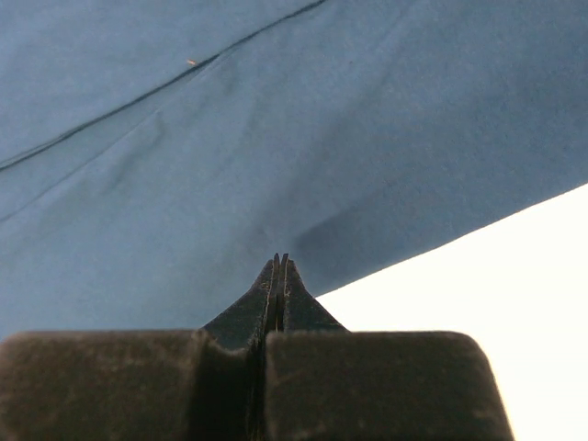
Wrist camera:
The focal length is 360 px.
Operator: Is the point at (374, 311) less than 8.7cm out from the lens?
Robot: Nope
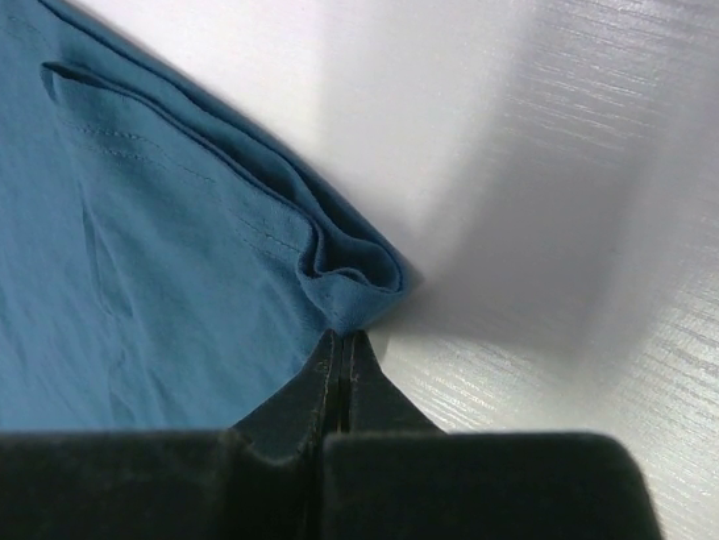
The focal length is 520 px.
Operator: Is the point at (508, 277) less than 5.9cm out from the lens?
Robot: Nope
